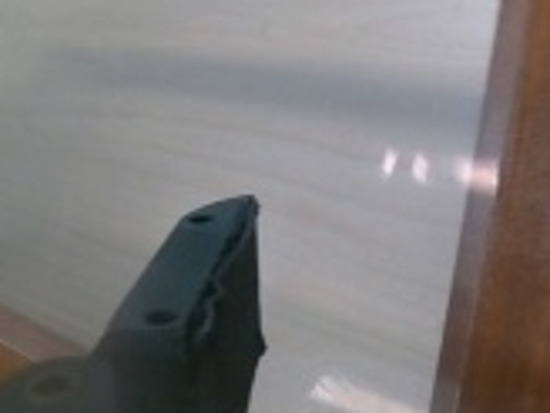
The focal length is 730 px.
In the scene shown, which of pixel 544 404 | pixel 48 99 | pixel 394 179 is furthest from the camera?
pixel 48 99

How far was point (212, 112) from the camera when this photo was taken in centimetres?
26.8

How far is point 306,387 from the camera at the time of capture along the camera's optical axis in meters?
0.185

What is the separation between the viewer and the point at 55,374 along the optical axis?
0.073m

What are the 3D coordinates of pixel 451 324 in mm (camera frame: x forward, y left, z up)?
(172, -43, -28)

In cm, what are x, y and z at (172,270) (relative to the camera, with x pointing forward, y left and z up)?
(8.8, 1.2, -0.7)

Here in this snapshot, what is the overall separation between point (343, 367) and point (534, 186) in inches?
4.46

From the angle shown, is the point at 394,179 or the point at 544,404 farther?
the point at 394,179

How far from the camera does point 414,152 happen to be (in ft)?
0.691

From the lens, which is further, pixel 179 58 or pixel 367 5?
pixel 179 58

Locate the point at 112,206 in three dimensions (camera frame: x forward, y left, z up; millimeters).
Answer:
(264, 56, 0)

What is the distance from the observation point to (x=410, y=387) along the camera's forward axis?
170mm

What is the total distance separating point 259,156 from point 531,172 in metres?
0.167

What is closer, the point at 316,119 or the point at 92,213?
the point at 316,119

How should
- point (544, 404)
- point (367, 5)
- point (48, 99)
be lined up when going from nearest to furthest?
point (544, 404), point (367, 5), point (48, 99)

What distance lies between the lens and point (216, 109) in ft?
0.877

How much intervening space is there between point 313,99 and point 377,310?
87 millimetres

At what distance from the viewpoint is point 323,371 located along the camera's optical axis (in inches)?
7.27

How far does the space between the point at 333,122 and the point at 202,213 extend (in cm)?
13.6

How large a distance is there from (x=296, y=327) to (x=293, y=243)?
1.08 inches

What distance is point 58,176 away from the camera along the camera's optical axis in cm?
29.1

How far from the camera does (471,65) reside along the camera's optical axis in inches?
8.62

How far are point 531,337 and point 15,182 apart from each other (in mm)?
260
